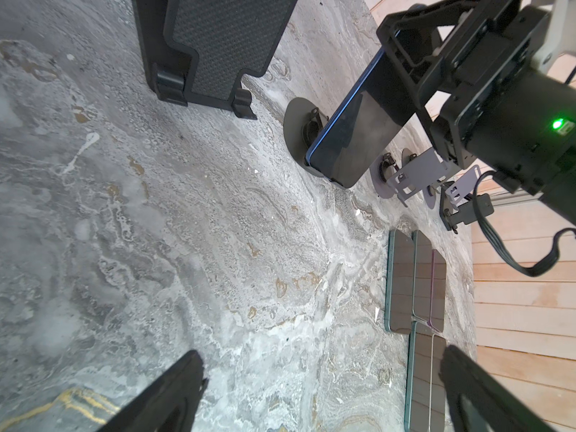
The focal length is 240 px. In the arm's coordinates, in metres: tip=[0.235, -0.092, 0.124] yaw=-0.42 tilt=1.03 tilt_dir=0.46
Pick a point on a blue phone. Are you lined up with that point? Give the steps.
Blue phone: pixel (375, 111)
Spot straight below the gripper: (206, 328)
Gap right in the image ≈ 0.096 m
Gap up in the image ≈ 0.169 m
Image right, in the arm's axes = (cos(yaw), sin(yaw)) = (cos(-0.42), sin(-0.42)) = (0.913, -0.408)
Image up, in the arm's axes = (-sin(yaw), cos(yaw)) = (0.408, 0.913)
Move = gap right * image right + gap up * image up = 0.096 * (0.913, -0.408) + 0.169 * (0.408, 0.913) = (0.157, 0.115) m
New position = tip + move = (0.235, -0.092) + (0.157, 0.115) = (0.392, 0.023) m
Distance to move = sqrt(0.157^2 + 0.115^2) = 0.195 m
Lined up (within 0.02 m)? 0.195 >= 0.02, so no
